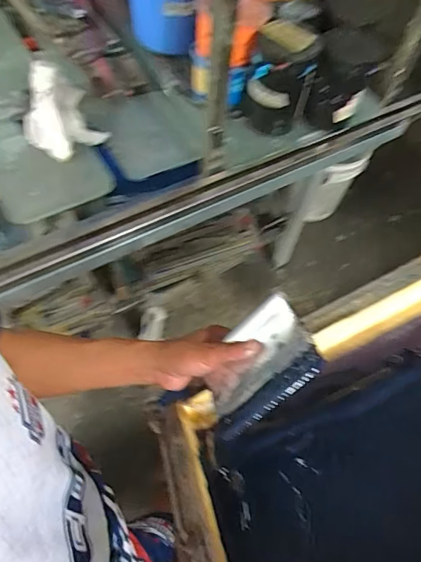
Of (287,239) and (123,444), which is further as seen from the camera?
(287,239)

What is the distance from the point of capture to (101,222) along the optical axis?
0.731m

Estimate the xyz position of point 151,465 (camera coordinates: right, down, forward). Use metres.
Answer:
(-0.169, 0.530, 1.202)

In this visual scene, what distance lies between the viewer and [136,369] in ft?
1.572

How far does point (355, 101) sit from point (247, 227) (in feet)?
1.773

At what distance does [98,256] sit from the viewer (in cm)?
71.5

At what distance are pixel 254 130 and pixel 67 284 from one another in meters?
0.595

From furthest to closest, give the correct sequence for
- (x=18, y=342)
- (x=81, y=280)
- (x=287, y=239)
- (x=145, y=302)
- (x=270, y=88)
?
(x=287, y=239) → (x=145, y=302) → (x=81, y=280) → (x=270, y=88) → (x=18, y=342)

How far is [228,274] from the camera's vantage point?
1.615 m

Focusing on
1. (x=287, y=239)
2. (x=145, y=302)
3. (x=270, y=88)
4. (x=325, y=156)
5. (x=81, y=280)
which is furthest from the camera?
(x=287, y=239)

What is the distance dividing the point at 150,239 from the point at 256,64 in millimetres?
349

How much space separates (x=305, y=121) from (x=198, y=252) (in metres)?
0.533

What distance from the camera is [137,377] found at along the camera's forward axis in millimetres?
483

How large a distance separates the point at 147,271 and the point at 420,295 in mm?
829

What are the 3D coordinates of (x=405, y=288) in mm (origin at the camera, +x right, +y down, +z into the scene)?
(233, 9, 509)

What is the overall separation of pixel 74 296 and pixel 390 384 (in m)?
0.843

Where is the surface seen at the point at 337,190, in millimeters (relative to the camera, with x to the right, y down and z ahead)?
(474, -335, 1591)

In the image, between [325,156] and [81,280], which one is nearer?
[325,156]

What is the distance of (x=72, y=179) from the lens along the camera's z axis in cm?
78.2

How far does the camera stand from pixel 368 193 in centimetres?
200.1

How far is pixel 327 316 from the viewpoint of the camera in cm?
52.5

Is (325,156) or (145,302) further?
(145,302)

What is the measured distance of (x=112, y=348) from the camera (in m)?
0.480
